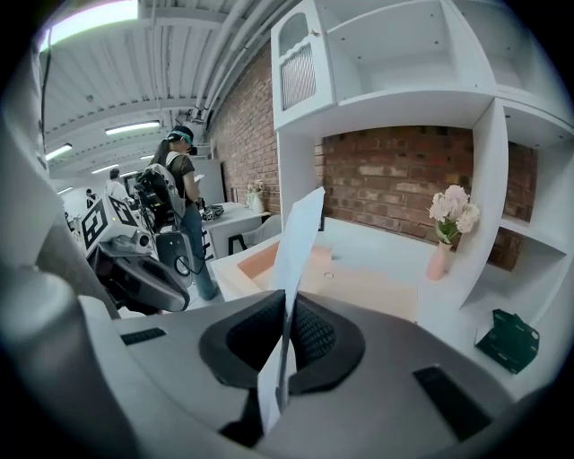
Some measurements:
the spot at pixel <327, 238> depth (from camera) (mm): 664
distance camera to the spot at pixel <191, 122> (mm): 2338
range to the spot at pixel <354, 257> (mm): 492
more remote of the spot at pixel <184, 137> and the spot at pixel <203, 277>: spot at pixel <203, 277>
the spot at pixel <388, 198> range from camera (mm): 523
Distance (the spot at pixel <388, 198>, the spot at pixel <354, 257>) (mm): 319
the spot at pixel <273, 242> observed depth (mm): 506
